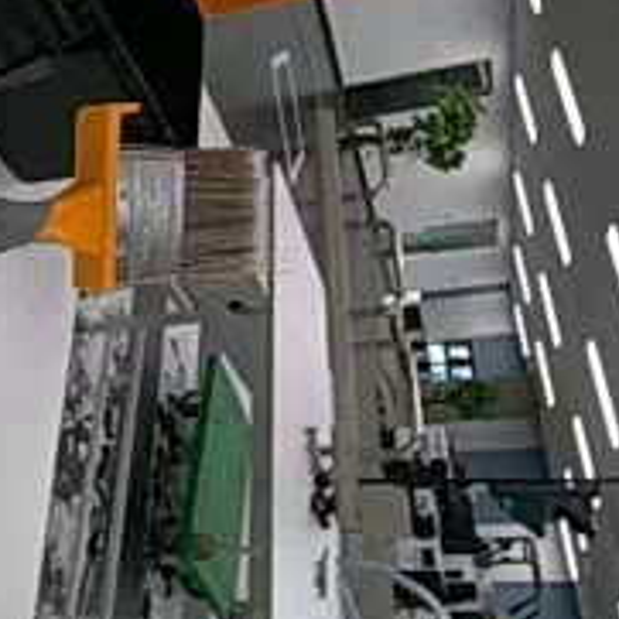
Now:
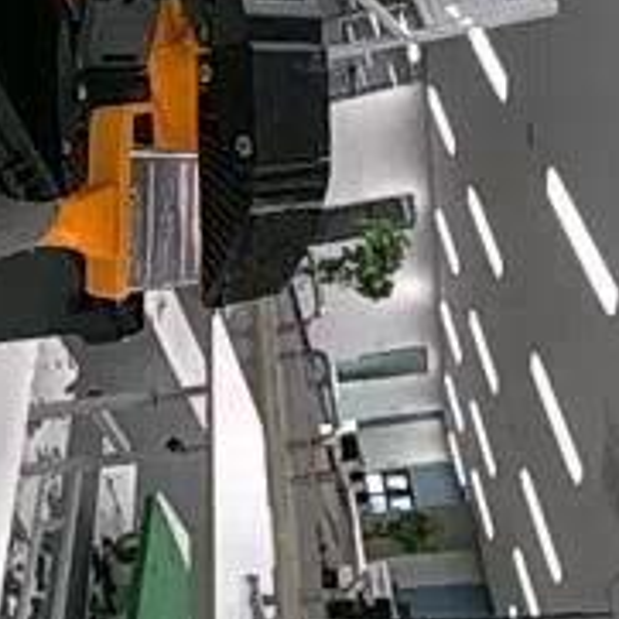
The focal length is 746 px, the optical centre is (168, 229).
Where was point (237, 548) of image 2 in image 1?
[298, 404]
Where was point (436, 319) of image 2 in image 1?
[508, 191]
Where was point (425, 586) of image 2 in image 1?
[481, 449]
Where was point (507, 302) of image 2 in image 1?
[586, 174]
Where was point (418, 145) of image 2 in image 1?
[501, 3]
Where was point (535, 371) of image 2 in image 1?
[611, 244]
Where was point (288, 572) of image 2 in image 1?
[347, 431]
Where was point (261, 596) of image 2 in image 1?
[319, 447]
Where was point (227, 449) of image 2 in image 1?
[287, 309]
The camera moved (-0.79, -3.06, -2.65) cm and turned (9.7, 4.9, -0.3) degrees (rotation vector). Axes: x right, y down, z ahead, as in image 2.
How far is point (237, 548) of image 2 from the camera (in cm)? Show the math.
Same point in image 1: (298, 404)
Lens distortion: small
With the camera's turn undone = (298, 404) rotated by (-9.7, -4.9, 0.3) degrees = (237, 542)
Shift in y = 542 − 548 = -6 px, too small to triangulate
Depth by eye ≈ 153.4 cm
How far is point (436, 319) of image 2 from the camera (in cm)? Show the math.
Same point in image 1: (508, 191)
Lens distortion: small
With the camera's turn undone = (508, 191) rotated by (-9.7, -4.9, 0.3) degrees = (435, 319)
Shift in x = 435 − 436 = -1 px, too small to triangulate
Depth by eye ≈ 1016.5 cm
